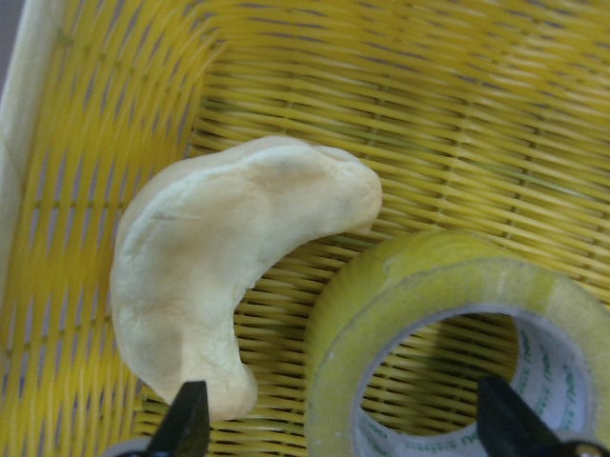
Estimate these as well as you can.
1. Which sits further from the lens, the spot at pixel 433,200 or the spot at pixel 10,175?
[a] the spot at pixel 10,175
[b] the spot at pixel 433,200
[b] the spot at pixel 433,200
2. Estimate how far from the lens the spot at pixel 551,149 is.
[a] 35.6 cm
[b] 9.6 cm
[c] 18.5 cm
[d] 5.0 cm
[c] 18.5 cm
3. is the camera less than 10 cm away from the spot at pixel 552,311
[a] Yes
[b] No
[b] No
